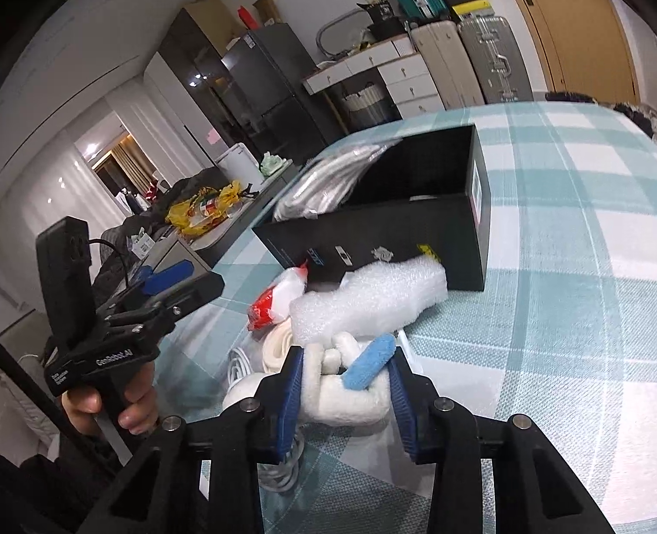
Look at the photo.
- What is the distance between the camera and point (x=505, y=322) (cm)?
- About 13.0 centimeters
- Estimate depth: point (x=392, y=148). In cm, please.
- About 23.0 centimeters
- From the camera, how far is point (x=182, y=231) (cm)?
- About 111.8 centimeters
- camera distance: point (x=551, y=284) less than point (x=184, y=248)? Yes or no?
- Yes
- point (x=229, y=194) vs point (x=538, y=193), which is further away
- Point (x=229, y=194)
